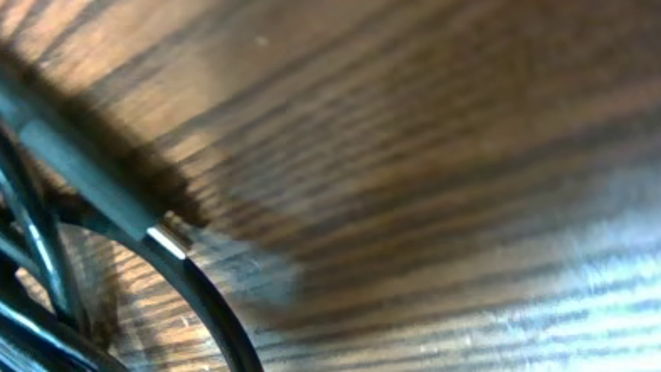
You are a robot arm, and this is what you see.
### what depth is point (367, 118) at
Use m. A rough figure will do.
That's 0.07 meters.

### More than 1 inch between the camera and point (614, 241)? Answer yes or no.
Yes

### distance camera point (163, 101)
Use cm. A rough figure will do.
8 centimeters or so.

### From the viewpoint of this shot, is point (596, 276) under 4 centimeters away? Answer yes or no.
No

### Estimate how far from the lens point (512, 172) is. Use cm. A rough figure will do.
Point (512, 172) sits about 7 centimeters away.

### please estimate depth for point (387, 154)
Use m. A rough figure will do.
Point (387, 154) sits about 0.07 meters away.

